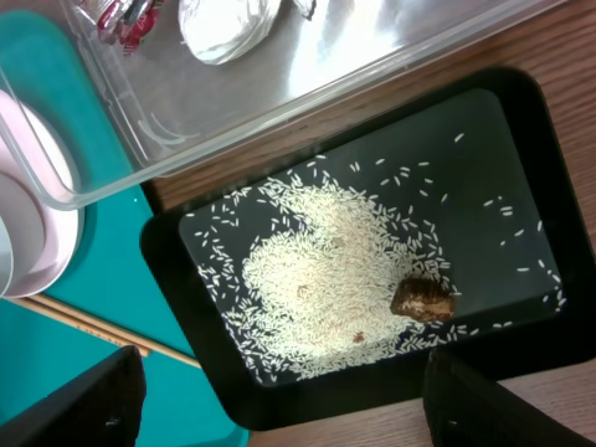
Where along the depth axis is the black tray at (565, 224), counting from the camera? That's 9.5 in.
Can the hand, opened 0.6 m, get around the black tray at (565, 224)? yes
